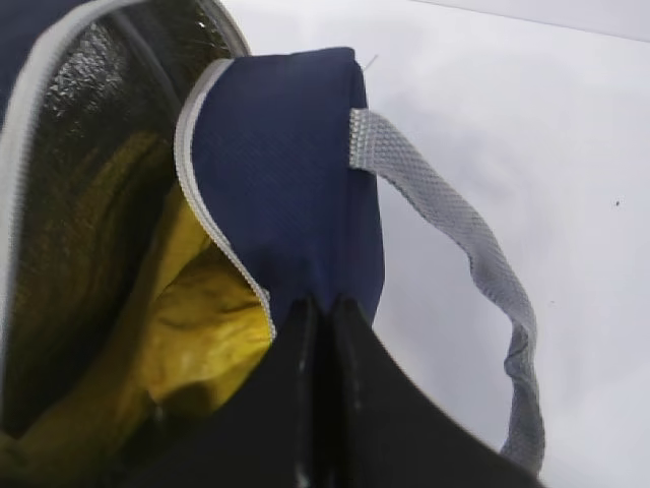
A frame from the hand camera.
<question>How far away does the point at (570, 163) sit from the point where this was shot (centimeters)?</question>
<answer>Somewhere near 41.4 cm.</answer>
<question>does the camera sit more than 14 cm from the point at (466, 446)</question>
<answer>No</answer>
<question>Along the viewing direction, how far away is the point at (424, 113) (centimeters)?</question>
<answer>Its depth is about 43.7 cm.</answer>
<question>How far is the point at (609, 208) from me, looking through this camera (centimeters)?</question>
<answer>Depth: 39.6 cm.</answer>
